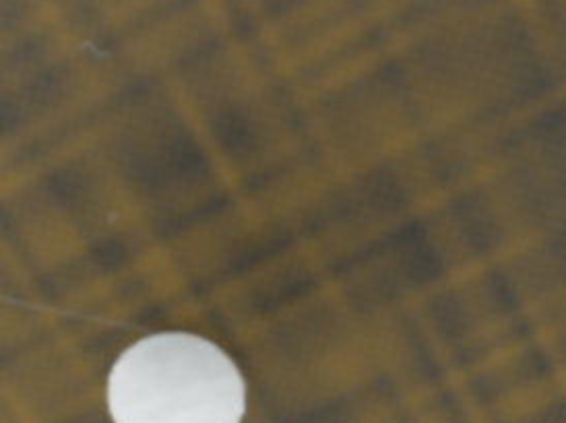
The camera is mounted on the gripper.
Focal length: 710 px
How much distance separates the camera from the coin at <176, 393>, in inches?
4.4 inches
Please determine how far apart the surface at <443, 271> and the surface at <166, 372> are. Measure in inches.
1.8 inches
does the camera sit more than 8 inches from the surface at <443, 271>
no
